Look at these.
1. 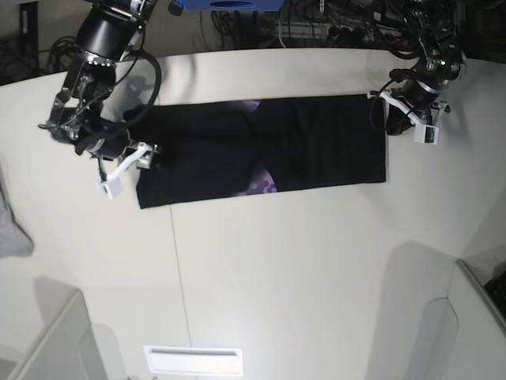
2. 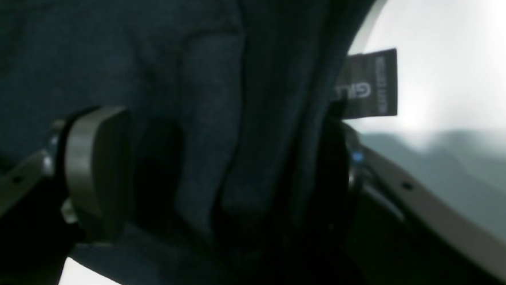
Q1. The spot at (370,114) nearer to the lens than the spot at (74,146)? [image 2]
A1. no

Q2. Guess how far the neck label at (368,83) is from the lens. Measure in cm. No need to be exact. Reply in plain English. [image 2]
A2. The depth of the neck label at (368,83) is 12 centimetres.

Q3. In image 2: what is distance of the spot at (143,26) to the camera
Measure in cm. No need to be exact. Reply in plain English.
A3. The spot at (143,26) sits 12 centimetres from the camera.

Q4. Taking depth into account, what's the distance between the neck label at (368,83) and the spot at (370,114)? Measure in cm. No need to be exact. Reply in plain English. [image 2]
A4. Measured in 3D, the distance from the neck label at (368,83) to the spot at (370,114) is 1 centimetre.

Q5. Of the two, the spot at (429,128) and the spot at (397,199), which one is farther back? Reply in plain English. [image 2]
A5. Of the spot at (429,128) and the spot at (397,199), the camera is farther from the spot at (429,128).

